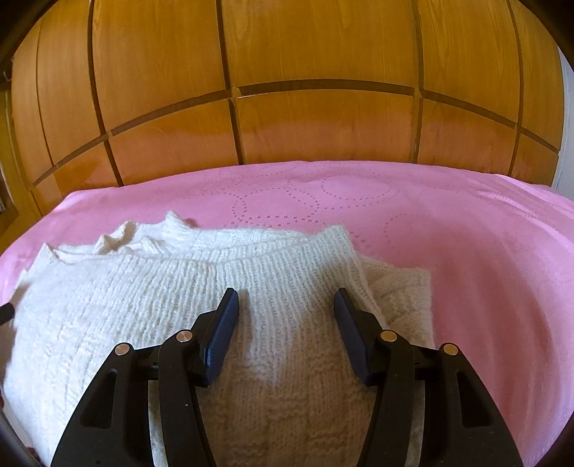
What is the Euclidean distance between the surface at <135, 212> and the wooden panelled wardrobe located at <305, 89>? Tell me briefly. If something is missing from the image, reply 'NOT_FOUND'.
=> roughly 37.5 centimeters
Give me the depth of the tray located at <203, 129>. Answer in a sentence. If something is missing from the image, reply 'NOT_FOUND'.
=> NOT_FOUND
